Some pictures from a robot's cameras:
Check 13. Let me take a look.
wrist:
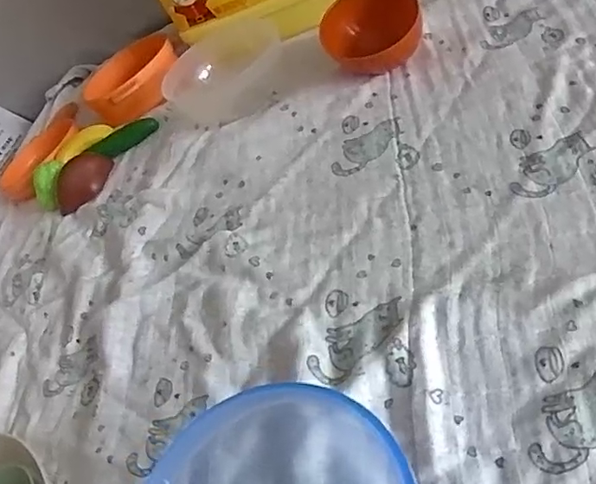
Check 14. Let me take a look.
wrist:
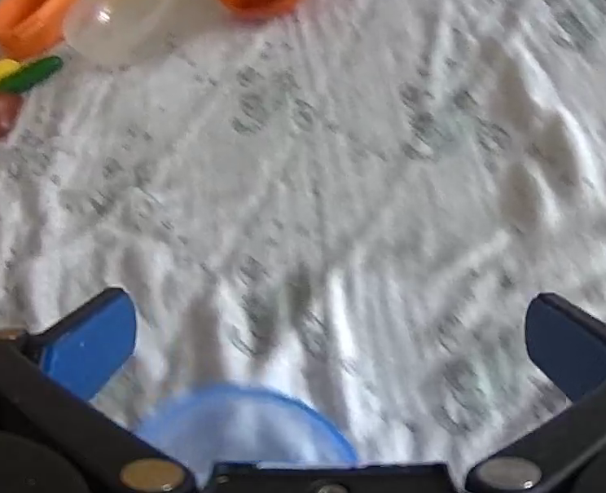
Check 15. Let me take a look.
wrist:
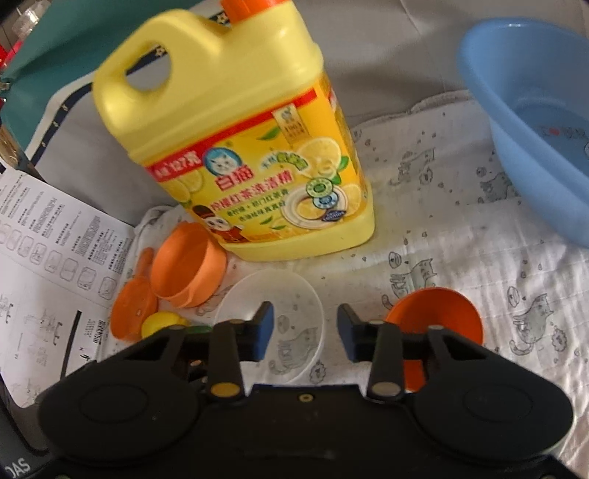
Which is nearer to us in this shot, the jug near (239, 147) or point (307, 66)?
Point (307, 66)
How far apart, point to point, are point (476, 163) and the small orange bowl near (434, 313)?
About 0.163 meters
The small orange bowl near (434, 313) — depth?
About 0.158 meters
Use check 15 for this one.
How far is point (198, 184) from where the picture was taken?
About 0.178 meters
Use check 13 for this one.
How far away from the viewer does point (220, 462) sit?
About 0.181 meters
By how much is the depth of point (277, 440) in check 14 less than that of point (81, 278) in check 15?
0.129 meters
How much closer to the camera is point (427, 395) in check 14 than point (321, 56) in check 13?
0.209 meters
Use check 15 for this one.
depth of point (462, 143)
About 0.227 meters
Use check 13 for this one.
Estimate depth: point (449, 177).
About 0.315 meters
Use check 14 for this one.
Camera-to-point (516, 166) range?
About 0.269 meters
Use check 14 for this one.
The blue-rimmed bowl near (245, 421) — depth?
About 0.257 meters
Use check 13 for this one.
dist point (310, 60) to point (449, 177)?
About 0.182 meters
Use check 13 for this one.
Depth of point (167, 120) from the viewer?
About 0.506 meters
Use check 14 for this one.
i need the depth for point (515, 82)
About 0.291 meters
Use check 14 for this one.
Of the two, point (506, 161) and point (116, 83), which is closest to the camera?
Point (506, 161)
